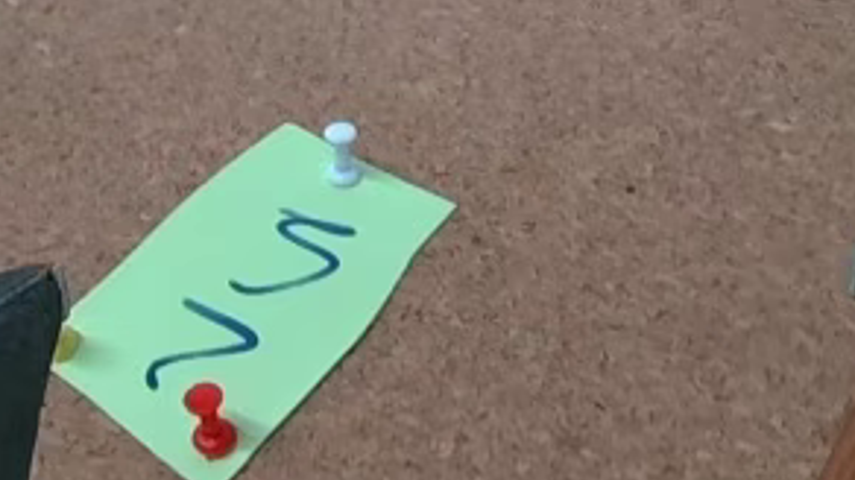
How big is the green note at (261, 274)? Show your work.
Actual span: about 6.6 cm
Edge pixels: (122, 426), (342, 187)
Span in the image = sqrt((342 - 122)^2 + (426 - 187)^2) = 325 px
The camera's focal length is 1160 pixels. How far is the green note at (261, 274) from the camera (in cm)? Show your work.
Distance = focal length * actual span / span in the image = 1160 * 6.6 / 325 = 23.6 cm
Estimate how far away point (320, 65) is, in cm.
26.9
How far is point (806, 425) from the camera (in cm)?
18.7
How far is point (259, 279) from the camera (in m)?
0.22
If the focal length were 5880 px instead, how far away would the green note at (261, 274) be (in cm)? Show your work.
Distance = focal length * actual span / span in the image = 5880 * 6.6 / 325 = 119.4 cm
